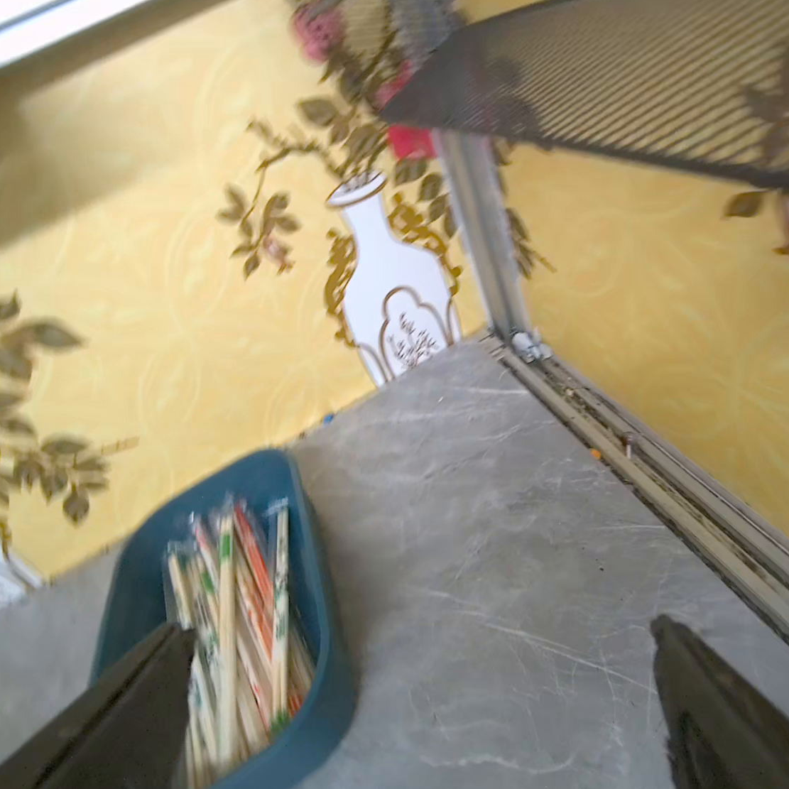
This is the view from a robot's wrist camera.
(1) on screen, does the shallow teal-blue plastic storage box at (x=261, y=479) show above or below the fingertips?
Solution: The shallow teal-blue plastic storage box at (x=261, y=479) appears above the fingertips in the photo.
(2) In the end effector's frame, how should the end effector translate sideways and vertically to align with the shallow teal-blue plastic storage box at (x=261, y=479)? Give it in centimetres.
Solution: You'd move 14.0 centimetres to the left and 20.5 centimetres down.
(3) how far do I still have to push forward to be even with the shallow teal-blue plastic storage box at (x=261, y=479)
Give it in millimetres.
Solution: I'd say 308 millimetres.
